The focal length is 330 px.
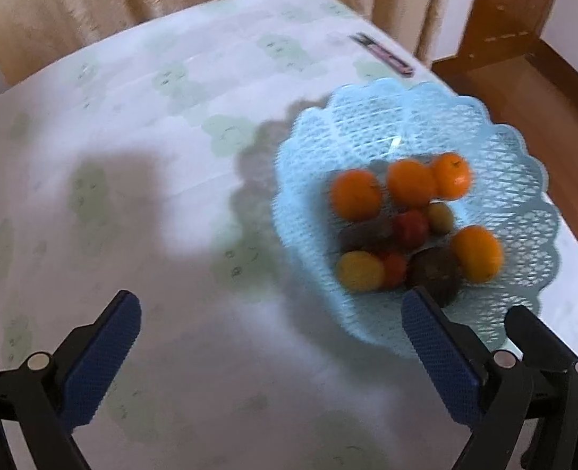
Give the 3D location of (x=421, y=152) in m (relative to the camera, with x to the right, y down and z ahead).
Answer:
(0.116, -0.068, 0.261)

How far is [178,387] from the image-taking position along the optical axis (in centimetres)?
19.7

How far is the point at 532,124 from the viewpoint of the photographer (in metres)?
1.272

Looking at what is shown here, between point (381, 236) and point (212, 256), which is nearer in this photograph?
point (381, 236)

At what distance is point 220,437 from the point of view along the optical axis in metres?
0.183

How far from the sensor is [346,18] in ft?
1.227

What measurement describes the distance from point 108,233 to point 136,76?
0.696 feet

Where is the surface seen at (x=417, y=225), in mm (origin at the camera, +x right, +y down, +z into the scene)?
(89, -5, 213)

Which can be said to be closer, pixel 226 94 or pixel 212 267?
pixel 212 267

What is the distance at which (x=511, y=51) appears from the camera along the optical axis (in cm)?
141.8

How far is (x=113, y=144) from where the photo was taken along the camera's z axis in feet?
0.940

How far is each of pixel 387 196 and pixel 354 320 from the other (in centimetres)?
11.1

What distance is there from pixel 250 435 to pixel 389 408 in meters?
0.092

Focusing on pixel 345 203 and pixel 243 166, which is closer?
pixel 345 203

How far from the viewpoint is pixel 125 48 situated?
13.96 inches

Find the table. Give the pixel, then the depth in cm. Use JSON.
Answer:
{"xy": [115, 220], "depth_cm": 25.1}

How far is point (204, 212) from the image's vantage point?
0.253 metres

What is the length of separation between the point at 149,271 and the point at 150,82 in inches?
9.08
